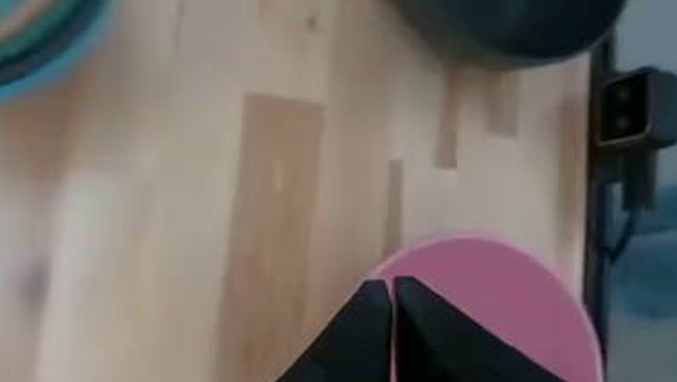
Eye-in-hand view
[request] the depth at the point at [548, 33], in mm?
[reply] 348 millimeters.
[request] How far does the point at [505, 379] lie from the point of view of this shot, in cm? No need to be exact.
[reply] 7 centimeters.
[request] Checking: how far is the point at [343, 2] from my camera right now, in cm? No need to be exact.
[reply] 36 centimeters.
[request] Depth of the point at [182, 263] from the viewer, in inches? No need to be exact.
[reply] 12 inches.
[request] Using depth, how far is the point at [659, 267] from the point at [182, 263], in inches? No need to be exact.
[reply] 44 inches.
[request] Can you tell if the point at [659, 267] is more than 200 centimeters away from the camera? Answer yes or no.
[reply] No.
